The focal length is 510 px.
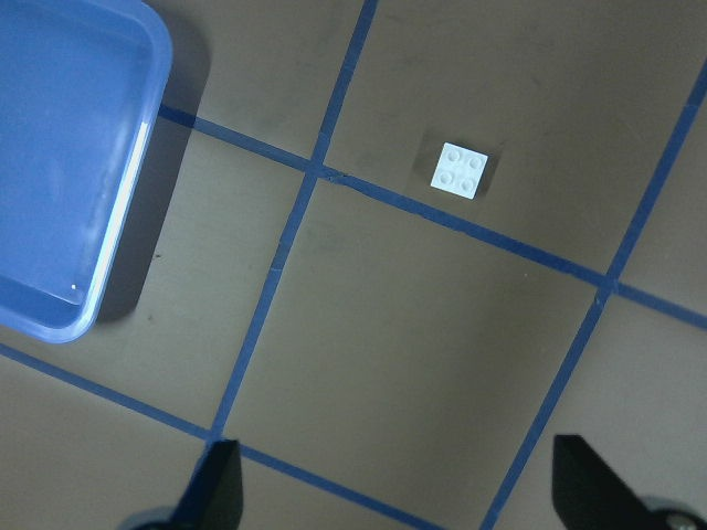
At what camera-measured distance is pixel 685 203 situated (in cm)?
37.2

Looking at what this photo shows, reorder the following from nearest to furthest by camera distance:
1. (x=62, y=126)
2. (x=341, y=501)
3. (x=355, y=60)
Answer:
1. (x=355, y=60)
2. (x=62, y=126)
3. (x=341, y=501)

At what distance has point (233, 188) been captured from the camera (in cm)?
39.8

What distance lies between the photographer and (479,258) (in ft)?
1.285

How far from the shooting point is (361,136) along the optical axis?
15.11 inches

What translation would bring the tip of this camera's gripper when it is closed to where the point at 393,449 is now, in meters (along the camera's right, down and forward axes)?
(0.020, 0.095, 0.264)

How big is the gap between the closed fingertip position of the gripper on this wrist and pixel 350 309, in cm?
24.8

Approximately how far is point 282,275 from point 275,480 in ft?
0.585

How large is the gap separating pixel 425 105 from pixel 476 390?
224mm

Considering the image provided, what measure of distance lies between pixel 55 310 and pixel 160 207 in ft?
0.399

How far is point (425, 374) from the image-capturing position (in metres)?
0.411

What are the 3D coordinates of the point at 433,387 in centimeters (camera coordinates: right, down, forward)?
(6.2, 9.8, 41.2)

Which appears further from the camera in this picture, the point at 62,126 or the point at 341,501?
the point at 341,501

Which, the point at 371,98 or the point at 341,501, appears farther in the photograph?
the point at 341,501

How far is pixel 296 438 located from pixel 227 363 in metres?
0.086

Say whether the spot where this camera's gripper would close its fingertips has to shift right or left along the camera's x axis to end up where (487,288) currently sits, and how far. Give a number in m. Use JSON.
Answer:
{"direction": "right", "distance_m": 0.090}

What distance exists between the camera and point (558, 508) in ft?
0.466

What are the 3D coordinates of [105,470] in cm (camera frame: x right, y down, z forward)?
(-22.0, 18.1, 45.1)

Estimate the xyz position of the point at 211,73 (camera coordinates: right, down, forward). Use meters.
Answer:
(-0.108, -0.144, 0.385)

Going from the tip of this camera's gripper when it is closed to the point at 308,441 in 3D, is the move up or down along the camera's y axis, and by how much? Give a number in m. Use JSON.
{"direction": "down", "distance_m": 0.089}

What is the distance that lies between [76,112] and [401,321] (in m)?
0.302

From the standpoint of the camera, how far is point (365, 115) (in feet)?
1.250

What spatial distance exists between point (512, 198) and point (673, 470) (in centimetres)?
25.5

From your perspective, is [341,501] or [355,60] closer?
[355,60]

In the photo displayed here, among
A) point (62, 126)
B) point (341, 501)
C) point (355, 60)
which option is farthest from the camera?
point (341, 501)

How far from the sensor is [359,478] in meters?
0.430

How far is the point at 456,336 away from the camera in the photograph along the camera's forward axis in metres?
0.403
